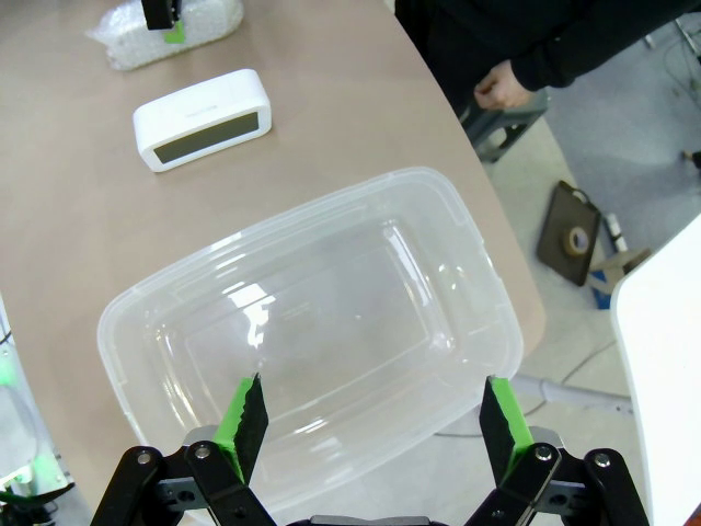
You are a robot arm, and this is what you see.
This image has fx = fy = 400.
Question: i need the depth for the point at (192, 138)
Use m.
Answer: Approximately 0.35 metres.

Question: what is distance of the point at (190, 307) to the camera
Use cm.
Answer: Approximately 37 centimetres.

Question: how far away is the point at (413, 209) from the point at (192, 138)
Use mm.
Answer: Approximately 227 millimetres.

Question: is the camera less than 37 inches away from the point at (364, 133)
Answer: Yes.

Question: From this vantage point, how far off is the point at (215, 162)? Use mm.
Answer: Approximately 398 millimetres.

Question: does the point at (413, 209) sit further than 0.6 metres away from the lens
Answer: No.

